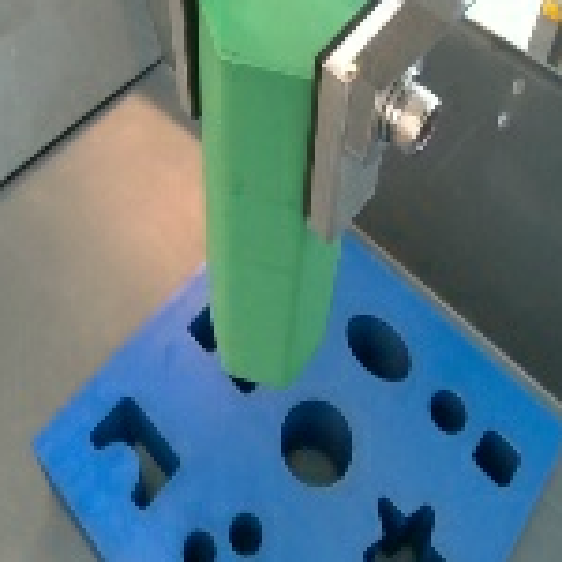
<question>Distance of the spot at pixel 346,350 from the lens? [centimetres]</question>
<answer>About 37.1 centimetres.</answer>
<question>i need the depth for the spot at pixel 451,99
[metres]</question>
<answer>About 0.376 metres.</answer>
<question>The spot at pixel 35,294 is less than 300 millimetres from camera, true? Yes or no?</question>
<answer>No.</answer>
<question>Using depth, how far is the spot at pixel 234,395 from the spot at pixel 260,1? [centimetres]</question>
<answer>About 24.8 centimetres.</answer>
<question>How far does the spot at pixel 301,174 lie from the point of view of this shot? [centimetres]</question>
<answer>About 12.9 centimetres.</answer>
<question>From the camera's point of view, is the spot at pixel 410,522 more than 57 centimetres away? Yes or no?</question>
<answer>No.</answer>
